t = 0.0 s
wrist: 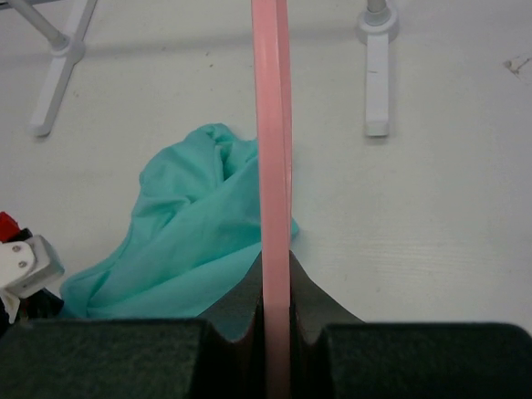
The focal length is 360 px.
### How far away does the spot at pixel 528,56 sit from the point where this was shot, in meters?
Around 0.451 m.

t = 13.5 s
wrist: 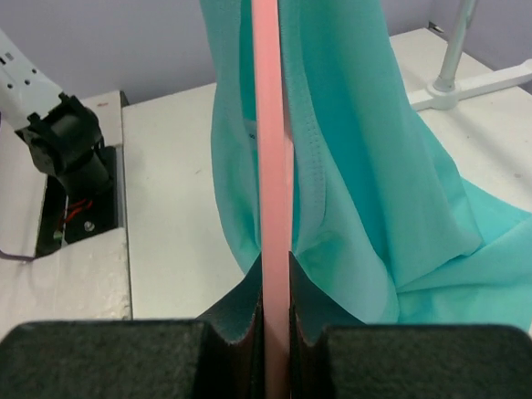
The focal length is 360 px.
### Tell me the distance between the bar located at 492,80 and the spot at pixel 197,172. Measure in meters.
Around 0.534 m.

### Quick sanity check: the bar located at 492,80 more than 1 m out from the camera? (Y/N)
N.

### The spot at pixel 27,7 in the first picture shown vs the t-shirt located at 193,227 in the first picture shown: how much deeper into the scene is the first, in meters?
Around 0.189 m.

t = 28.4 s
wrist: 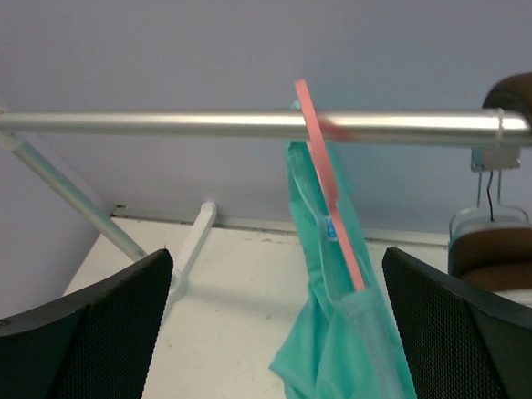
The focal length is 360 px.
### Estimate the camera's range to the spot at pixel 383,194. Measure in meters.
Around 0.566 m.

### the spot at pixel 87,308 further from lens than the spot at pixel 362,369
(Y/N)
N.

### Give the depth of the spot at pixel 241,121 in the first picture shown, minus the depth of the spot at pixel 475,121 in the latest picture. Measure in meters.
0.365 m.

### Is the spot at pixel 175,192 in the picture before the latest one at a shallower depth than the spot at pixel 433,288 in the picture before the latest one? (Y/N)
N.

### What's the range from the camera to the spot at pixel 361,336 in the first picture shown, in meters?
Around 0.033 m.

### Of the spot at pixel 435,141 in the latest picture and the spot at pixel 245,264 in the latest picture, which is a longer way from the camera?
The spot at pixel 245,264 in the latest picture.

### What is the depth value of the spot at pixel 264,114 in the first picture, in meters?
Around 0.090 m.

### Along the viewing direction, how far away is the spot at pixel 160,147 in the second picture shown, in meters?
Around 0.634 m.

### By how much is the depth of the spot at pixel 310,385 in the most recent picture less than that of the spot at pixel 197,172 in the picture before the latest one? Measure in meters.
0.084 m.

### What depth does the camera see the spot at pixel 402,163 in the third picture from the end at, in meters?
Around 0.453 m.

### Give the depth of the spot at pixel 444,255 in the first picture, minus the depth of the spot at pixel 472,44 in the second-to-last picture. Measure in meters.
-0.345 m.

